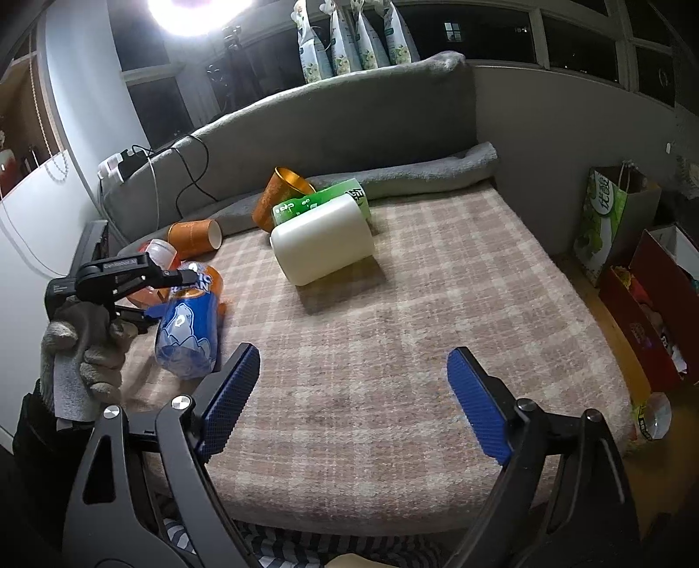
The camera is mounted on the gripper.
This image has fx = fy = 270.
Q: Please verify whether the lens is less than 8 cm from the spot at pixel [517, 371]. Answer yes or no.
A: no
